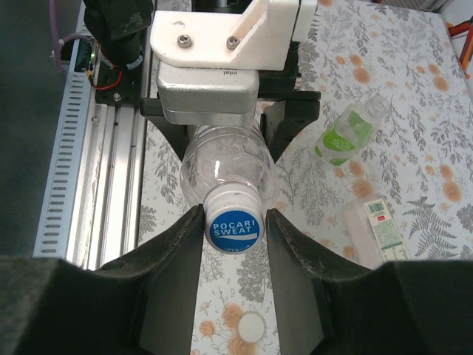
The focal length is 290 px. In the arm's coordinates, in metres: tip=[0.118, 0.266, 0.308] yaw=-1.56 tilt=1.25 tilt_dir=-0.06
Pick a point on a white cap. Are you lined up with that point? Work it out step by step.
White cap: pixel (232, 203)
Going straight down, the gripper lands at: (234, 213)
Error right in the picture ≈ -0.003 m
Error up in the picture ≈ 0.001 m
Picture right, in the arm's axes = (cos(yaw), sin(yaw)) = (cos(-1.56), sin(-1.56)) = (0.011, -1.000)
Picture up, in the arm's axes = (-sin(yaw), cos(yaw)) = (1.000, 0.011)
Move = error right * picture right + error up * picture up = -0.003 * (0.011, -1.000) + 0.001 * (1.000, 0.011) = (0.001, 0.003) m
New position = tip + move = (0.118, 0.266) + (0.001, 0.003) = (0.119, 0.269) m
Length of the move = sqrt(0.001^2 + 0.003^2) = 0.003 m
Lined up (within 0.02 m)? 0.003 < 0.02, so yes
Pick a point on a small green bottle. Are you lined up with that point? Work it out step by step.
Small green bottle: pixel (355, 126)
Going straight down, the gripper lands at: (234, 213)
Error right in the picture ≈ 0.210 m
Error up in the picture ≈ 0.183 m
Picture right, in the arm's axes = (cos(yaw), sin(yaw)) = (cos(-1.56), sin(-1.56)) = (0.011, -1.000)
Picture up, in the arm's axes = (-sin(yaw), cos(yaw)) = (1.000, 0.011)
Move = error right * picture right + error up * picture up = 0.210 * (0.011, -1.000) + 0.183 * (1.000, 0.011) = (0.185, -0.208) m
New position = tip + move = (0.118, 0.266) + (0.185, -0.208) = (0.303, 0.058) m
Length of the move = sqrt(0.185^2 + (-0.208)^2) = 0.278 m
Lined up (within 0.02 m)? 0.278 >= 0.02, so no
